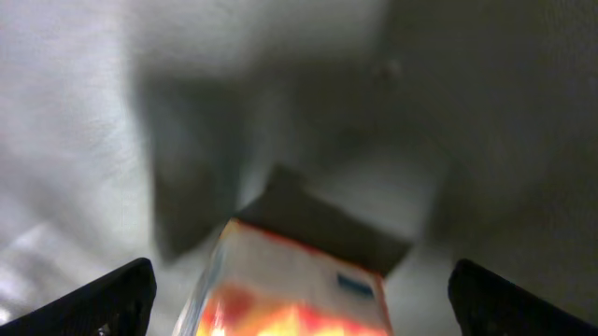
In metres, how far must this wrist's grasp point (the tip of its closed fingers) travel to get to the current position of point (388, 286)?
0.03

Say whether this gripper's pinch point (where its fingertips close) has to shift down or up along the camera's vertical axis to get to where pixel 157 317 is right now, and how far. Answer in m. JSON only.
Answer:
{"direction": "down", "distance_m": 0.024}

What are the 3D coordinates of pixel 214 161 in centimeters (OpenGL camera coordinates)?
(-2.3, 0.2, -8.2)

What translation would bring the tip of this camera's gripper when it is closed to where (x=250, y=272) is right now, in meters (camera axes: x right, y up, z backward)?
(-0.012, 0.006, 0.015)

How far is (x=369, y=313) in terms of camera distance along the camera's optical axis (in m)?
0.09

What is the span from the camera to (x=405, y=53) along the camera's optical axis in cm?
6.6

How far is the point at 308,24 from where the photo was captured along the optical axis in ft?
0.21

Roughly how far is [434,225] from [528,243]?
0.101 feet

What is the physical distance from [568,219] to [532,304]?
0.04 meters

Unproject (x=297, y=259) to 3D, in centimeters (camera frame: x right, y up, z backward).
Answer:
(-0.1, -2.7, -9.0)

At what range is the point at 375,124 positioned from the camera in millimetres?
75

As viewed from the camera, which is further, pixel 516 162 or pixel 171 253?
pixel 171 253

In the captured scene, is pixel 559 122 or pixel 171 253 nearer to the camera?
pixel 559 122

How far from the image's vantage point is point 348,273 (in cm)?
9.4

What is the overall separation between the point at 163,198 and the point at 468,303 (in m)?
0.09

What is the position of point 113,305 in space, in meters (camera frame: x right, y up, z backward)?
(-0.048, -0.035, -0.077)

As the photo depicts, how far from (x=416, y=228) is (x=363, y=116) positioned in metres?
0.04

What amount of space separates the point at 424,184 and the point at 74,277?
12.2 centimetres

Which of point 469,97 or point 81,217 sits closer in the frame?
point 469,97

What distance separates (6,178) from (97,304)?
0.161ft

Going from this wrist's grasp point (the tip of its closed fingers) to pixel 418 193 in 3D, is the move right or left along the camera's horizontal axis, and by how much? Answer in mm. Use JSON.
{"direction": "right", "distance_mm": 33}

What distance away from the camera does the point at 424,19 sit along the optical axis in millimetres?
63

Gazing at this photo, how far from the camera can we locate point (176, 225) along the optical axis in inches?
3.67

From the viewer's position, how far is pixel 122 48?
0.222 feet

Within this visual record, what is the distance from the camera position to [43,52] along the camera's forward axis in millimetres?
69
